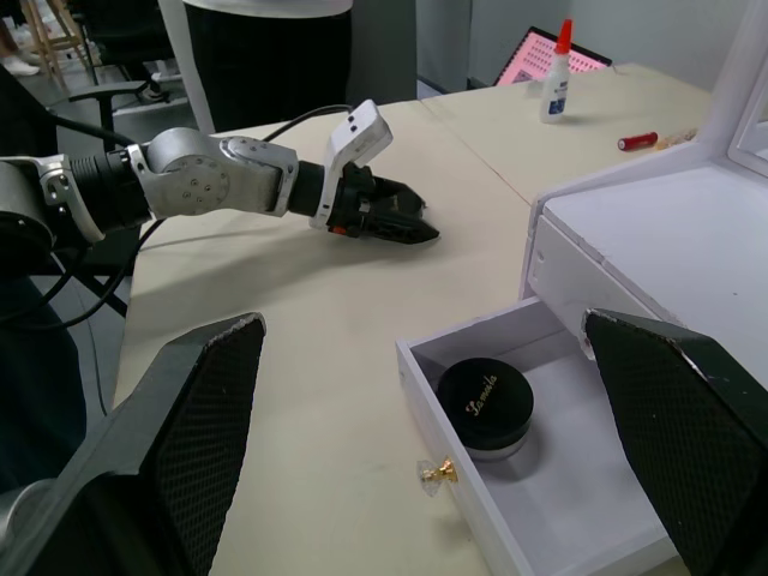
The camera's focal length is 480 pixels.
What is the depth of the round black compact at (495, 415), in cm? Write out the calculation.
Real size ≈ 5.6 cm
Edges: (466, 360), (515, 450)
Size in the image = √((515 - 466)² + (450 - 360)²) = 102 px
Distance from the camera = focal length × real size / size in the image = 480 × 5.6 / 102 = 26.4 cm
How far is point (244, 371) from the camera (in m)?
0.090
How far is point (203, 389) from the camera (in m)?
0.071
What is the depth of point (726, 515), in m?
0.064
